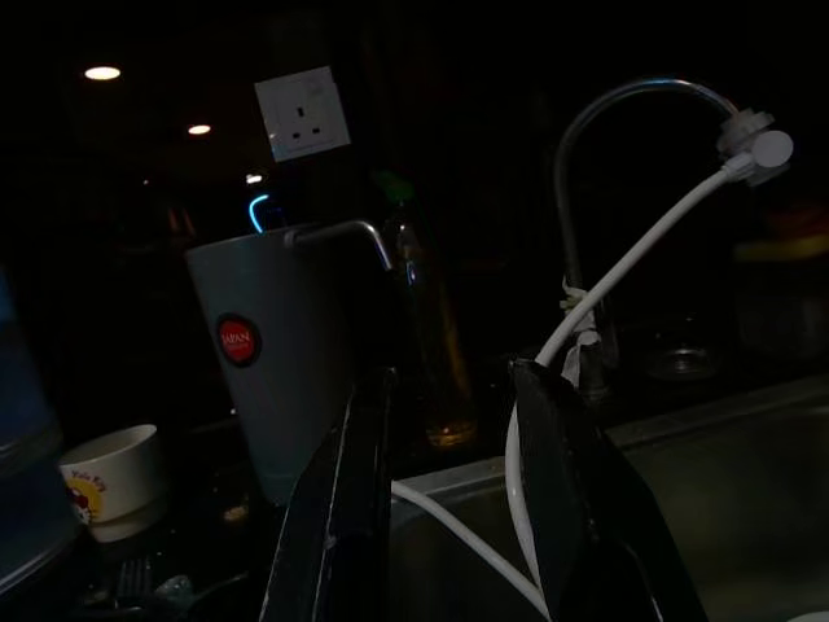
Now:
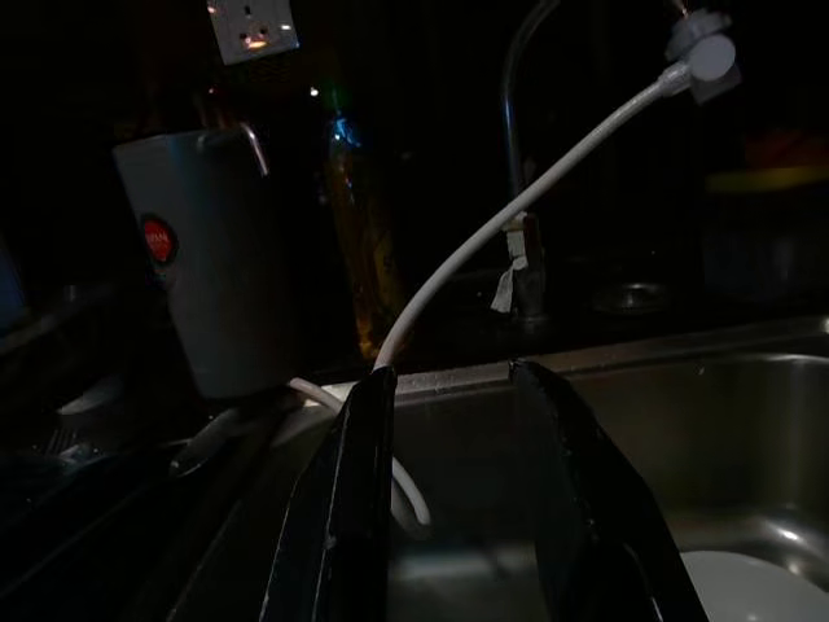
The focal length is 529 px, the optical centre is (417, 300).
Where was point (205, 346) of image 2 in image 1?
[284, 449]
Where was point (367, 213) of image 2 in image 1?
[437, 299]
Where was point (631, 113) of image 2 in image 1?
[703, 197]
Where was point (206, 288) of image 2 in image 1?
[288, 387]
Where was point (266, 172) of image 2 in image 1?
[388, 268]
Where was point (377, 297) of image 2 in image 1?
[449, 382]
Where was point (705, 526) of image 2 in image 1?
[797, 586]
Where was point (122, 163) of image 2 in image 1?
[198, 264]
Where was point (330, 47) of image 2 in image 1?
[382, 143]
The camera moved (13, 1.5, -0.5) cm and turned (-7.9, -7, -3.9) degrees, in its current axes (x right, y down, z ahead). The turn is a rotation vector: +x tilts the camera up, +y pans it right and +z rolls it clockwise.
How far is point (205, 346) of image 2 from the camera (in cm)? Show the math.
In image 1: (284, 449)
Lens distortion: small
Without the rotation = (284, 449) rotated by (7.9, 7, 3.9) degrees = (347, 364)
Disparity in x = 347 - 205 = 142 px
Pixels from centre = 347 - 417 = -70 px
Depth = (focal length * move right - pixels from centre * move ahead) / disparity = (529 * 13 - (-70) * (-0.5)) / 142 = (6877 - 35) / 142 = 6842 / 142 = 48.2 cm
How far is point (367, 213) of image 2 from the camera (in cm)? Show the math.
In image 1: (437, 299)
Lens distortion: small
Without the rotation = (437, 299) rotated by (7.9, 7, 3.9) degrees = (505, 229)
Disparity in x = 505 - 367 = 138 px
Pixels from centre = 505 - 417 = 88 px
Depth = (focal length * move right - pixels from centre * move ahead) / disparity = (529 * 13 - 88 * (-0.5)) / 138 = (6877 - (-44)) / 138 = 6921 / 138 = 50.2 cm
